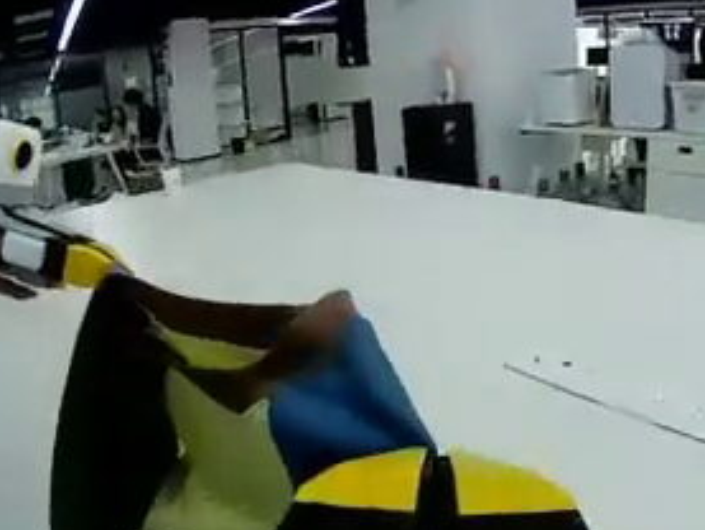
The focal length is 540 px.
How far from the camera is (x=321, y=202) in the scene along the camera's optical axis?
4.444 ft

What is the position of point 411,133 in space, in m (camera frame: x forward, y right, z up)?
(2.945, 0.324, 0.735)

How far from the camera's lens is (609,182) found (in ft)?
9.47

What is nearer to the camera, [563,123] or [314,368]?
[314,368]

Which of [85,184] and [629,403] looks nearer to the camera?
[629,403]

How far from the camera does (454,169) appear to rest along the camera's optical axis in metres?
2.83

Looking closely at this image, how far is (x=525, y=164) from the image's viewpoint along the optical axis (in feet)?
9.75

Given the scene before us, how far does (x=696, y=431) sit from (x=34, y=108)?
7.26 m

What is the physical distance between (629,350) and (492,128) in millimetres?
2493

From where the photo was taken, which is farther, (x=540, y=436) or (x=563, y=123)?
(x=563, y=123)

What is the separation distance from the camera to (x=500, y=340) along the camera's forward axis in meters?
0.60

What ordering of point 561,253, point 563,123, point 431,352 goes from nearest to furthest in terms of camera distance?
point 431,352 → point 561,253 → point 563,123

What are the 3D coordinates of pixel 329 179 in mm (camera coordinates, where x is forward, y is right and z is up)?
(1641, -72, 260)

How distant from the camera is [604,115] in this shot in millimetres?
2415

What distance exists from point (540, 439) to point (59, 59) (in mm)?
6991

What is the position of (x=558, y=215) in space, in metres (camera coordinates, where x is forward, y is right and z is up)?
(1.021, 0.413, 0.095)

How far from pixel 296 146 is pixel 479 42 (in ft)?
12.06

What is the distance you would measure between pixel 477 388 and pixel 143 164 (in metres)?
5.21

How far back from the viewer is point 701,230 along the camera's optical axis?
2.716 ft

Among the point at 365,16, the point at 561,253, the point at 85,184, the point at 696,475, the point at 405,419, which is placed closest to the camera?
the point at 405,419

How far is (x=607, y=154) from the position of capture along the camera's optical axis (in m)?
3.23

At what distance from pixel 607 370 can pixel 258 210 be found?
1.02 meters

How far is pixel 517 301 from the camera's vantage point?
0.69 meters
